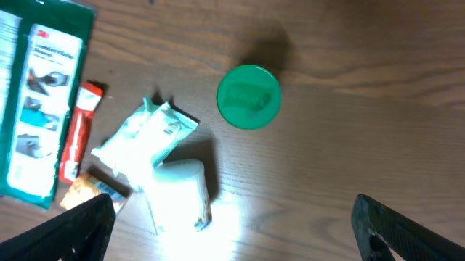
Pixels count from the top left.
Question: If the red stick packet at (89,93) were pushed toward the left edge of the photo, would it get horizontally farther from the green screw lid?
Answer: yes

Question: With the camera looking straight north, which compass direction, east or west, leads from the red stick packet at (89,93) toward the green screw lid?
Answer: east

